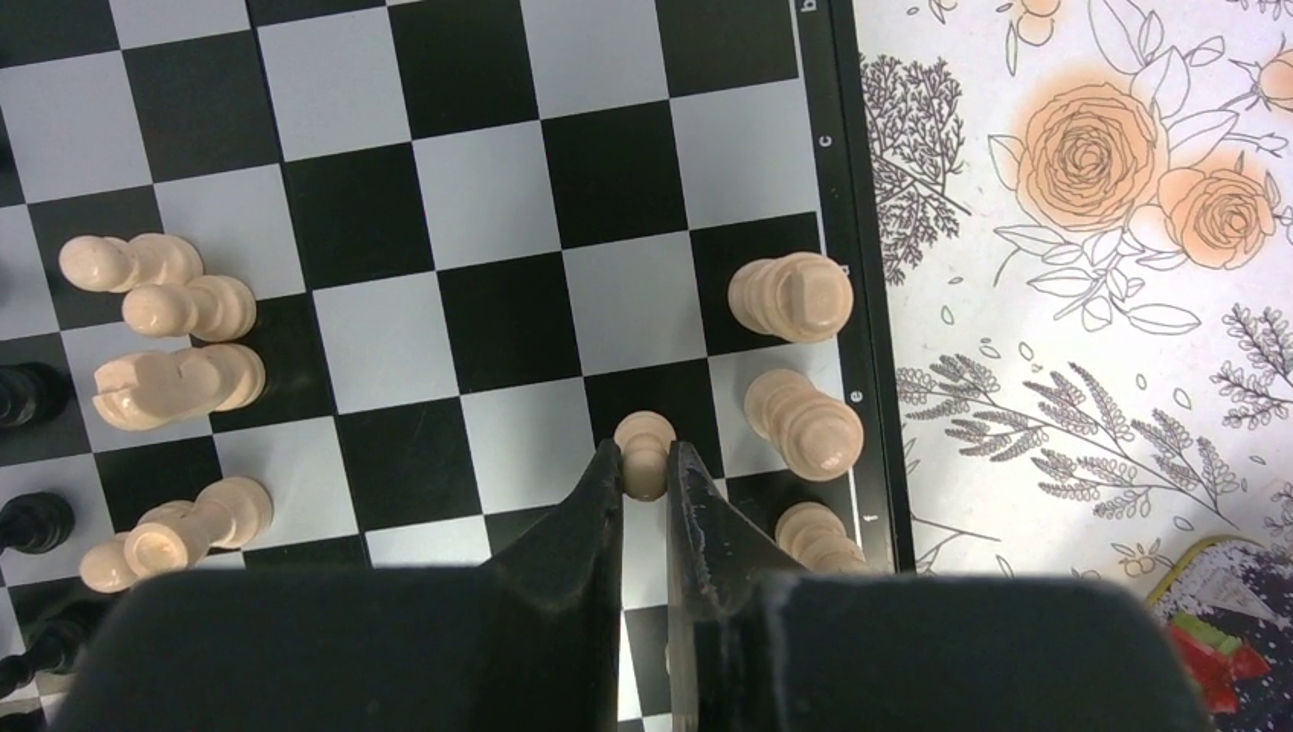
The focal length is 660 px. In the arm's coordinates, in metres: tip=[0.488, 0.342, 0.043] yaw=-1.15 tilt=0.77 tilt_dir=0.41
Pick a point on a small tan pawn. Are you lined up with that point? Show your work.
Small tan pawn: pixel (801, 420)
Spot straight below the gripper: (649, 438)
Error right in the picture ≈ 0.029 m
Error up in the picture ≈ 0.012 m
Picture right, in the arm's axes = (cos(yaw), sin(yaw)) = (cos(-1.15), sin(-1.15)) = (0.408, -0.913)
Picture up, in the arm's axes = (-sin(yaw), cos(yaw)) = (0.913, 0.408)
Move = error right * picture right + error up * picture up = 0.029 * (0.408, -0.913) + 0.012 * (0.913, 0.408) = (0.023, -0.022) m
Target = tip + move = (0.488, 0.342) + (0.023, -0.022) = (0.511, 0.320) m
Distance to move = sqrt(0.023^2 + (-0.022)^2) = 0.032 m
Lined up (within 0.02 m)? 0.032 >= 0.02, so no
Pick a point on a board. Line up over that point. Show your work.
Board: pixel (487, 179)
Spot straight below the gripper: (649, 438)
Error right in the picture ≈ -0.039 m
Error up in the picture ≈ 0.065 m
Picture right, in the arm's axes = (cos(yaw), sin(yaw)) = (cos(-1.15), sin(-1.15)) = (0.408, -0.913)
Picture up, in the arm's axes = (-sin(yaw), cos(yaw)) = (0.913, 0.408)
Move = error right * picture right + error up * picture up = -0.039 * (0.408, -0.913) + 0.065 * (0.913, 0.408) = (0.043, 0.062) m
Target = tip + move = (0.488, 0.342) + (0.043, 0.062) = (0.531, 0.404) m
Distance to move = sqrt(0.043^2 + 0.062^2) = 0.075 m
Lined up before the move (within 0.02 m)? 0.075 >= 0.02, so no
